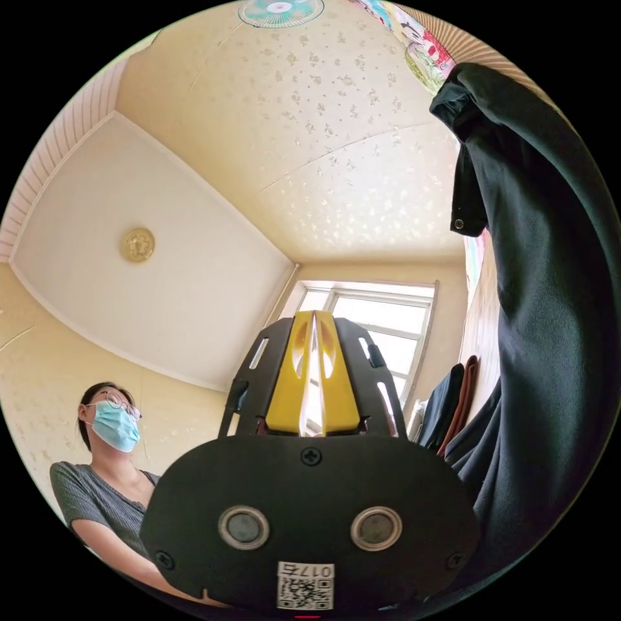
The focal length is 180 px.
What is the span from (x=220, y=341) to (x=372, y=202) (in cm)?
271.5

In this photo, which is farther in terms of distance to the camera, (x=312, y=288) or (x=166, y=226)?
(x=312, y=288)

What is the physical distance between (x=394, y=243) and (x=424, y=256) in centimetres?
37.6

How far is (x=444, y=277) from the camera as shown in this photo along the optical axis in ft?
5.073

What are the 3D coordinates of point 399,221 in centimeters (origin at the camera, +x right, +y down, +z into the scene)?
(86.0, -91.6, 145.6)

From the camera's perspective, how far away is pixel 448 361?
125.5 centimetres

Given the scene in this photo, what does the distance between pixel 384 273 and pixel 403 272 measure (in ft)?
0.812

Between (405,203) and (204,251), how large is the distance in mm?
2484

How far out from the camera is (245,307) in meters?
2.802

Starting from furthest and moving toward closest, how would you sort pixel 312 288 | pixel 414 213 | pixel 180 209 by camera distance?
pixel 312 288
pixel 180 209
pixel 414 213

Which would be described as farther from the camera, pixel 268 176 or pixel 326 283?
pixel 326 283

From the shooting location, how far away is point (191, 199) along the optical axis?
1.834 meters

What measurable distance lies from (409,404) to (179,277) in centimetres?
302.2

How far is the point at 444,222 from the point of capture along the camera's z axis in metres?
1.191

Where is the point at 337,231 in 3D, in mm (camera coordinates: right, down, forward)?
(338, -1016, 1989)

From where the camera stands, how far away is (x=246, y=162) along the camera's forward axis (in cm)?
137.4

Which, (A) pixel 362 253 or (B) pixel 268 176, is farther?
(A) pixel 362 253

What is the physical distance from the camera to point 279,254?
301.3 centimetres

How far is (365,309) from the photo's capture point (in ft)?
7.695

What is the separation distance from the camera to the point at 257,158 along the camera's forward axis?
1.298 m

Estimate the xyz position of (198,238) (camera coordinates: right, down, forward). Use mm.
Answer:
(-1534, -1088, 2070)

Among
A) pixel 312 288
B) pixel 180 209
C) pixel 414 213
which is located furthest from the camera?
pixel 312 288

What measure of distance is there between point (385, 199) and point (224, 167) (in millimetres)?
1794
